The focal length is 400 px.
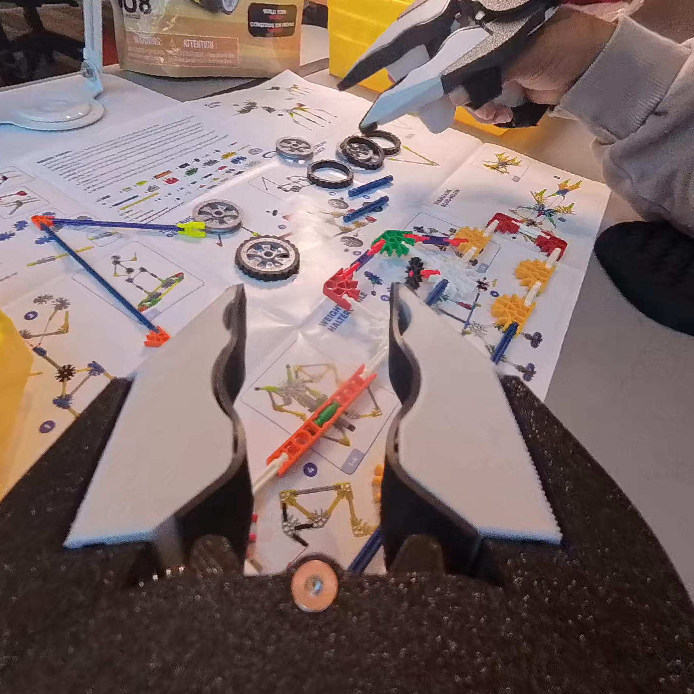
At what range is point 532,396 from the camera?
0.298ft

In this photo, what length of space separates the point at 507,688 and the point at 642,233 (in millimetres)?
401

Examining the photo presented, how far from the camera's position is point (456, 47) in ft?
0.91

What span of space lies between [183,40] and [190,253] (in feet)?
1.19

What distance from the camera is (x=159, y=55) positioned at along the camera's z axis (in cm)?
46.0

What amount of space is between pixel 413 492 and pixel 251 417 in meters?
0.15

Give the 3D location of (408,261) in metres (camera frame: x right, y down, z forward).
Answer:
(0.046, -0.066, 0.305)

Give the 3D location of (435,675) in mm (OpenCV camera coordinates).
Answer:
(10, 36, 47)

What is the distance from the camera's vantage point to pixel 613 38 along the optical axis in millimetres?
290

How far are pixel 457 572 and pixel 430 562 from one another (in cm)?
1.4

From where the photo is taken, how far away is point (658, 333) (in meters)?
0.29

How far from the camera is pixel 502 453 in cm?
7.8

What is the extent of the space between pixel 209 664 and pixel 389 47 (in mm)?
381

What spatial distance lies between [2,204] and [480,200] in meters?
0.39

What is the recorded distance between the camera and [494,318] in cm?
28.1

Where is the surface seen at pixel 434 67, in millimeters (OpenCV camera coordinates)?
(61, -198, 279)

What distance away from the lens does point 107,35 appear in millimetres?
854

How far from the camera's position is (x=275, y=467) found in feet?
0.60
